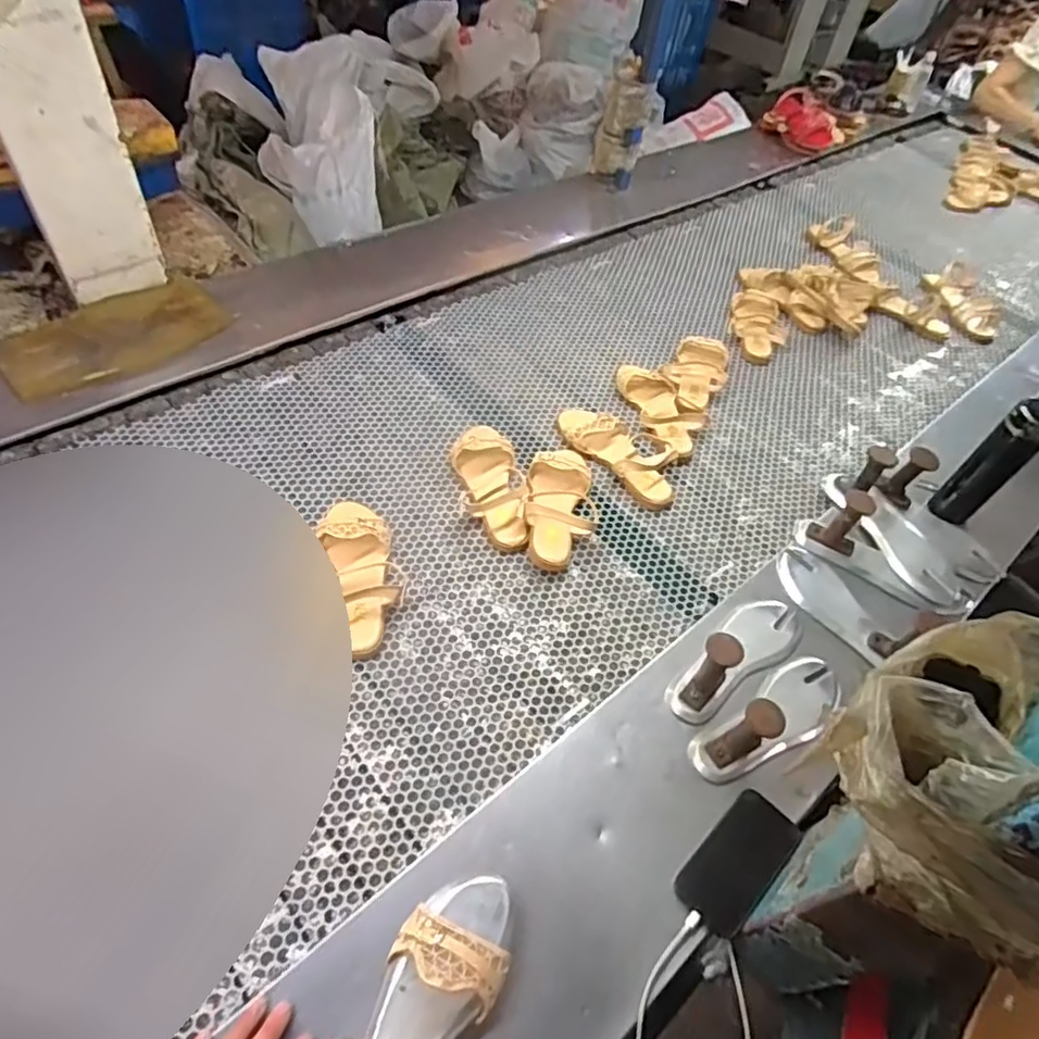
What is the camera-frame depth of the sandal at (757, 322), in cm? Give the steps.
Edge pixels: (757, 290), (757, 363)
Physical size across the view ≈ 15.7 cm
Size in the image = 363 - 290 = 73 px
Focal length ≈ 660 px
Depth = focal length · physical size / size in the image = 660 · 15.7 / 73 = 141.9 cm
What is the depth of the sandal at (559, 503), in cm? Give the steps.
Edge pixels: (555, 451), (560, 572)
Physical size across the view ≈ 18.5 cm
Size in the image = √((560 - 555)² + (572 - 451)²) = 121 px
Depth = focal length · physical size / size in the image = 660 · 18.5 / 121 = 100.9 cm
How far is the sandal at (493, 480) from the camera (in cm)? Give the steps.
Edge pixels: (471, 427), (517, 551)
Physical size across the view ≈ 20.4 cm
Size in the image = √((517 - 471)² + (551 - 427)²) = 132 px
Depth = focal length · physical size / size in the image = 660 · 20.4 / 132 = 102.0 cm
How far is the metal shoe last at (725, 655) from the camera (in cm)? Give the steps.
Edge pixels: (676, 716), (790, 606)
Physical size across the view ≈ 19.8 cm
Size in the image = √((790 - 676)² + (716 - 606)²) = 158 px
Depth = focal length · physical size / size in the image = 660 · 19.8 / 158 = 82.7 cm
